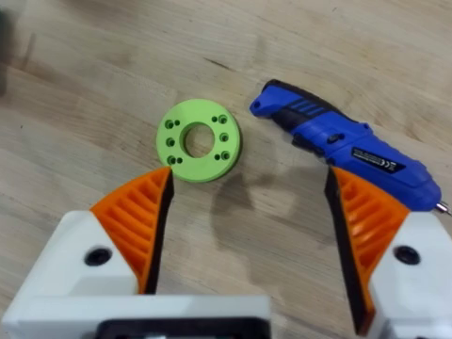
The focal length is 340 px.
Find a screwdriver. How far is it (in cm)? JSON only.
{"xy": [348, 152], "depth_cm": 32.4}
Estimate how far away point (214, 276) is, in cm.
36.8
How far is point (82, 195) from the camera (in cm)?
38.3
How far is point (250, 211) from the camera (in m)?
0.368
